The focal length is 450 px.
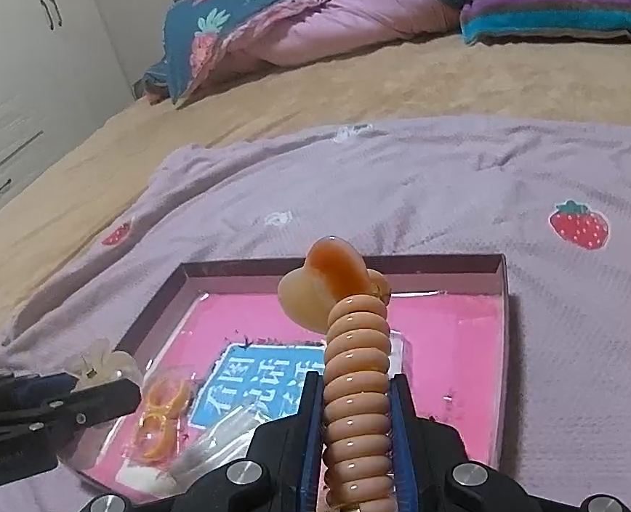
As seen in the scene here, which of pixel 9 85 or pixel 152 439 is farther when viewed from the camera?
pixel 9 85

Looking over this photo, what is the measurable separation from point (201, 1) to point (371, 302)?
1.436 m

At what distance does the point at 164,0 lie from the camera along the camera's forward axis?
2202mm

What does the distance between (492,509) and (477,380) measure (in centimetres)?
22.4

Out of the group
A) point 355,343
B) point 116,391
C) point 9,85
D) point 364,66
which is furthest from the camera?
point 9,85

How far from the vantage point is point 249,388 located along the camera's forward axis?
0.320m

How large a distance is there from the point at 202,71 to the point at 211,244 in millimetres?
953

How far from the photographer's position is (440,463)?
0.079 metres

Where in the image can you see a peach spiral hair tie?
(356,380)

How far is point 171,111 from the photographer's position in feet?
4.359

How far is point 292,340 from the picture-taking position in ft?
1.148

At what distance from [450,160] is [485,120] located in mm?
127

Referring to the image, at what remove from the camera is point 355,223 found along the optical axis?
1.467 ft

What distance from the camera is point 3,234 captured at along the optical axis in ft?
3.070

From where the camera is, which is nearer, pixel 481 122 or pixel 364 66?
pixel 481 122

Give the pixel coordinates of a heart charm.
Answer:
[322, 281]

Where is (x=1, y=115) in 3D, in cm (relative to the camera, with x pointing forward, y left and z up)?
(186.3, 169.3, 76.5)

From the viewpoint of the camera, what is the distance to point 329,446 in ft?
0.357

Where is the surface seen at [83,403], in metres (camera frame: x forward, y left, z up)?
(0.185, 0.113, -0.069)
